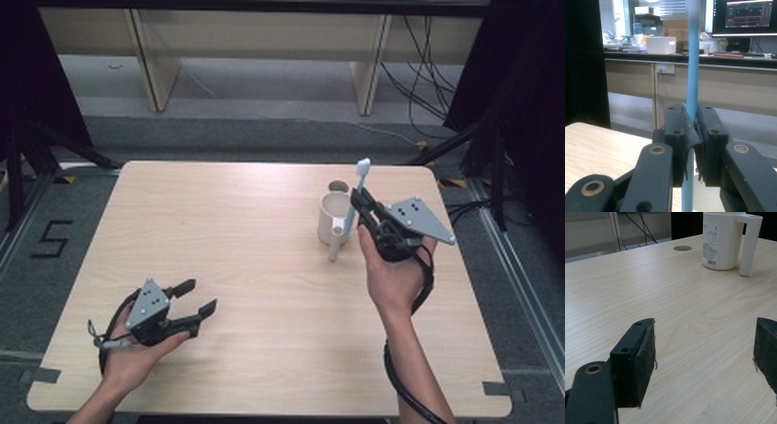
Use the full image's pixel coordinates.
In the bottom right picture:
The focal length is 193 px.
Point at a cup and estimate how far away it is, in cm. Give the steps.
Pixel: (724, 238)
Opposite edges: (702, 235), (755, 246)
Size in the image = √((755 − 702)² + (246 − 235)²) = 54 px
True size ≈ 9.7 cm
Depth = focal length × true size / size in the image = 193 × 9.7 / 54 = 34.7 cm
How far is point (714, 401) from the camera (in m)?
0.154
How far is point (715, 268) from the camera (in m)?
0.370
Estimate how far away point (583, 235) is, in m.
1.296
